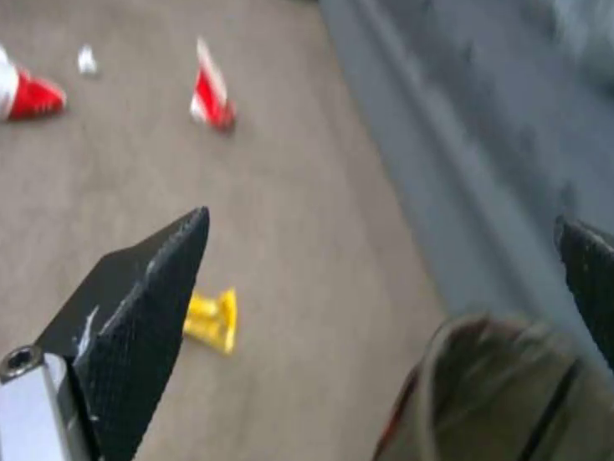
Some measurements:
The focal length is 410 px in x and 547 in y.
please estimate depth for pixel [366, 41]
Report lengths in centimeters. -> Somewhere near 107.3 cm.
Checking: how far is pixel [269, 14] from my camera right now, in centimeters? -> Close to 128.1 cm.
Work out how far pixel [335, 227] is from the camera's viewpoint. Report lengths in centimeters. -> Around 80.4 cm.
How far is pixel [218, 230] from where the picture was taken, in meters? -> 0.705 m.
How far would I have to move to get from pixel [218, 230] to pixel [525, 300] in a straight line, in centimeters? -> I get 48.4 cm.
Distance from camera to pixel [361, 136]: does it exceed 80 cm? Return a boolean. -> True
